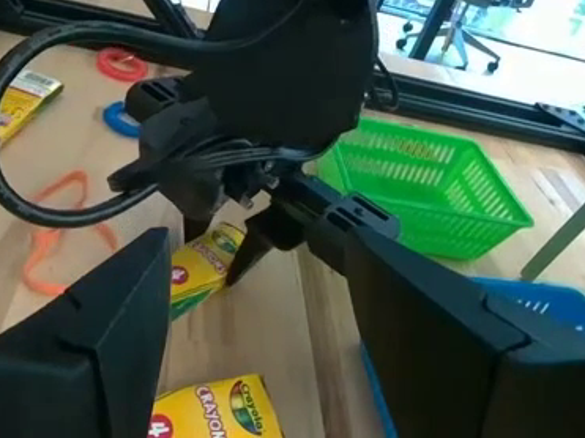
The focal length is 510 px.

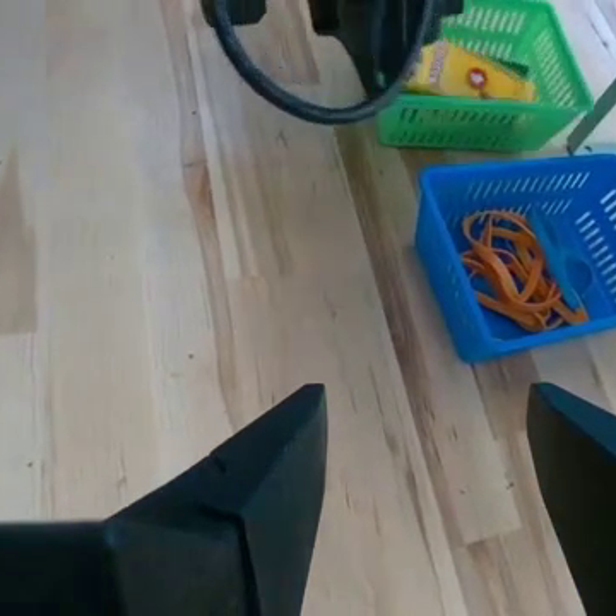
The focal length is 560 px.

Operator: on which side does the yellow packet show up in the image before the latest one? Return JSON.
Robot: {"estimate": "left"}
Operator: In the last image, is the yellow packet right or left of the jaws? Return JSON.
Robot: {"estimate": "right"}
